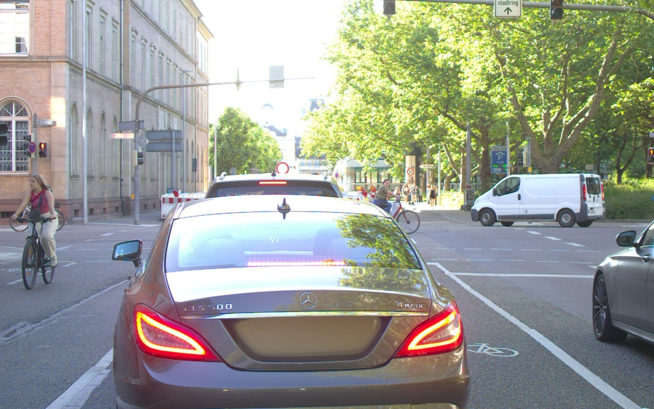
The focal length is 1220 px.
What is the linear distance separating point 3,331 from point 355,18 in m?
59.4

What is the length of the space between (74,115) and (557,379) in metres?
36.6

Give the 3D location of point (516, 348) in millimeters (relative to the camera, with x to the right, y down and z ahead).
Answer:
(1783, 1342, 11531)

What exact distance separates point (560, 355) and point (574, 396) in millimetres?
2198

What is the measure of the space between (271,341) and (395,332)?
590 mm

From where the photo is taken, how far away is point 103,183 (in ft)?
163

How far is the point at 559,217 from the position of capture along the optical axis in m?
43.5

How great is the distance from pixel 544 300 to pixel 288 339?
11.2 metres

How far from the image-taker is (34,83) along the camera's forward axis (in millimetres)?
44350

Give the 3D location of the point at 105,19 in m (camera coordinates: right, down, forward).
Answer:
(-9.05, -7.51, 50.09)

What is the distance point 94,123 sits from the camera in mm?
44529

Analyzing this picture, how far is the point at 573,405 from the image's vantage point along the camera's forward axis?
850 cm

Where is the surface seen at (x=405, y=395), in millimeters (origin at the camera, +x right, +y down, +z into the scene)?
(372, 897, 5795)

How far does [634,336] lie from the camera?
11519mm

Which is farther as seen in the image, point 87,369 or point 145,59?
point 145,59

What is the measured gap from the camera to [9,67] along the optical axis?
44312 millimetres

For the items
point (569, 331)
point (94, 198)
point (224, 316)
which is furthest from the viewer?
point (94, 198)

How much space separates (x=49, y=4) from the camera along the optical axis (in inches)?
1744

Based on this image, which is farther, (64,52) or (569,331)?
(64,52)

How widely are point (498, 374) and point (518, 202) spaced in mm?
35028

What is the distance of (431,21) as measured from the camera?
5679cm

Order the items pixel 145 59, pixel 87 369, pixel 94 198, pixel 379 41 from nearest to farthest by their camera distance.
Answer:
pixel 87 369, pixel 94 198, pixel 145 59, pixel 379 41

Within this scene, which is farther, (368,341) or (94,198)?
(94,198)
